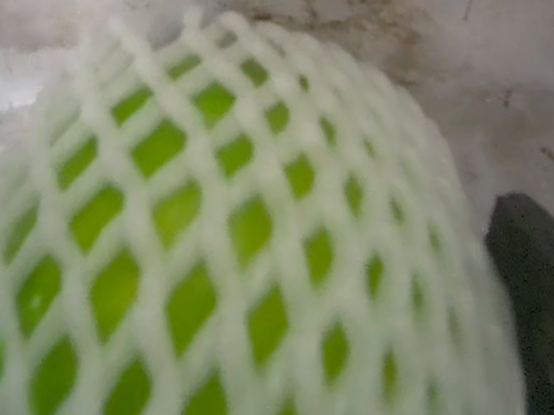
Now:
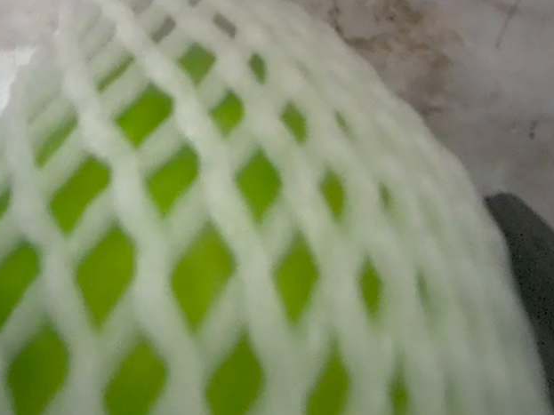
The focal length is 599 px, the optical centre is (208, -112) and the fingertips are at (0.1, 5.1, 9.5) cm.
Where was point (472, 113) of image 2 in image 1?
[446, 85]
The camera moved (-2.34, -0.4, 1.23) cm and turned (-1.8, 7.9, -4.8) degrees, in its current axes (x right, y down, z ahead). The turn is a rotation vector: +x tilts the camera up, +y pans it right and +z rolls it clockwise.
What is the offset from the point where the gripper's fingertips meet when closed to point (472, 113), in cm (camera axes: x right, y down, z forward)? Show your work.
Same point in image 1: (446, 85)
Lens distortion: small
With the camera's turn undone = (446, 85) rotated by (1.8, -7.9, 4.8) degrees = (338, 72)
Parallax in x = 338 − 472 = -134 px
Pixels from centre = 338 − 208 = 130 px
Depth = (focal length × move right − pixels from centre × move ahead) ÷ parallax = (599 × (-2.34) − 130 × 1.23) ÷ (-134) = (-1401.66 − 159.9) ÷ (-134) = -1561.56 ÷ (-134) = 11.7 cm
Right of the camera ≈ 5.1 cm
Down from the camera ≈ 4.1 cm
From the fingertips = (right, down, depth) − fingertips = (5.1, 4.1, 11.7) − (0.1, 5.1, 9.5) = (5.0, -1.0, 2.2) cm
Is that point where the fingertips would close? no
